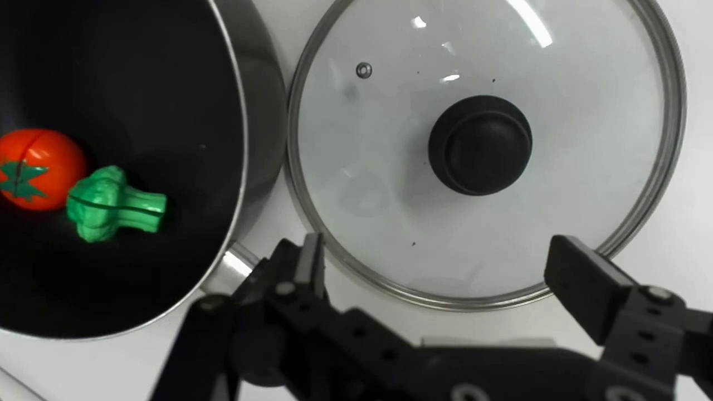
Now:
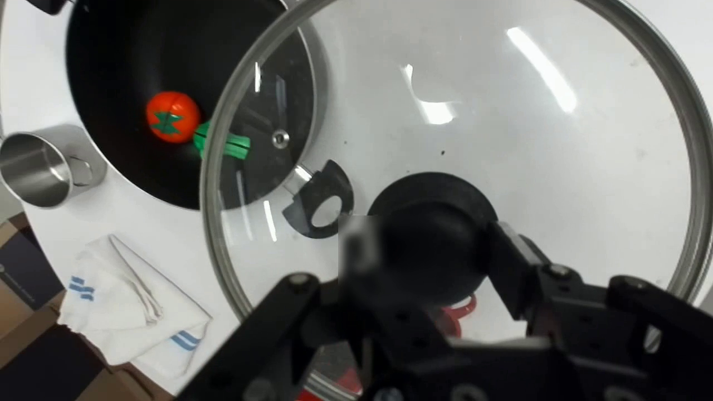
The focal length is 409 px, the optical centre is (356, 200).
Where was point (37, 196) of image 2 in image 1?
out of view
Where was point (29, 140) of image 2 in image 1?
out of view
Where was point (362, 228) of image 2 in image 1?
moved
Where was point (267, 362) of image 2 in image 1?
on the gripper
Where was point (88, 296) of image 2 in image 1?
out of view
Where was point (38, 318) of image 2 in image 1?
out of view
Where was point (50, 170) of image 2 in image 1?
out of view
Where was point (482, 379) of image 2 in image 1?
on the gripper
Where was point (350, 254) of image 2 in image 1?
moved
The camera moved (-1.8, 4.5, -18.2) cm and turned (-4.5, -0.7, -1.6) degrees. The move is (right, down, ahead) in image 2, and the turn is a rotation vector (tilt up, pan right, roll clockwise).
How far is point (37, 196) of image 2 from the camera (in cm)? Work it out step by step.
In image 1: out of view, so can't triangulate
Depth ~ 50.7 cm
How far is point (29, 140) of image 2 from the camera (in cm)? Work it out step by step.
In image 1: out of view, so can't triangulate
Depth ~ 50.8 cm
